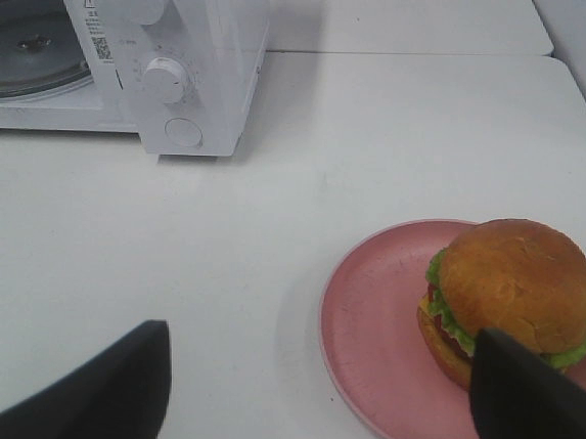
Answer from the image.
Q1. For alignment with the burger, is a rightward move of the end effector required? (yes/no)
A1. yes

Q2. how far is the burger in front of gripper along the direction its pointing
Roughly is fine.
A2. roughly 168 millimetres

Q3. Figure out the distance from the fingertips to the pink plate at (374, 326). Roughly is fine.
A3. roughly 270 millimetres

